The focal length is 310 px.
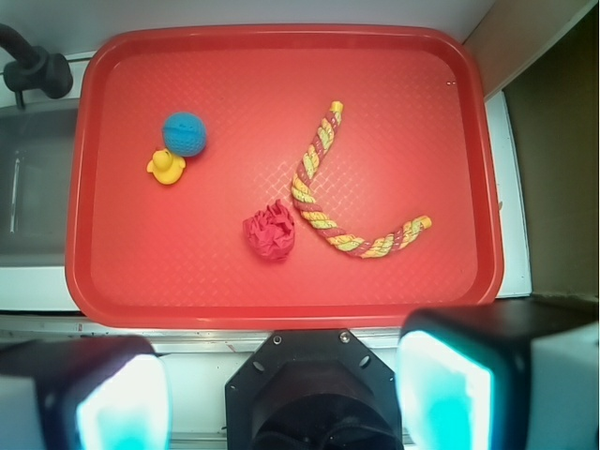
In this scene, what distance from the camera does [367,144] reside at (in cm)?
29.7

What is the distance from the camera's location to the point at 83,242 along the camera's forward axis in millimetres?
272

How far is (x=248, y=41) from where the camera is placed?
299mm

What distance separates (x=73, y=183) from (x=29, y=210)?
0.063 m

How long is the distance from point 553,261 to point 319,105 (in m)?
0.272

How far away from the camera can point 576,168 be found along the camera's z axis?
0.249 metres

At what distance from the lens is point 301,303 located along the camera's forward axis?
27.8 centimetres

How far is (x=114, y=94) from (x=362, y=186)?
25.9 centimetres

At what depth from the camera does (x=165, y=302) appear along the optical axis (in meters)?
0.275

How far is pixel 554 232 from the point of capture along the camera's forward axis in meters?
0.275

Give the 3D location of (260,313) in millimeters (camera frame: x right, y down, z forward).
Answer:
(-21, 72, 267)

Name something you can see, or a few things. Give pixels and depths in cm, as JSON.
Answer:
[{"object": "ball", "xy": [184, 133], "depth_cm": 26.5}, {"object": "duck", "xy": [167, 167], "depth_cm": 27.7}, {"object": "tray", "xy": [280, 291], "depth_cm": 27.8}]

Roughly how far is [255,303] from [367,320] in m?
0.098

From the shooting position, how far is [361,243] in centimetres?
27.7

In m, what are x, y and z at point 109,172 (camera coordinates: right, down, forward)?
(-0.166, -0.054, 0.286)
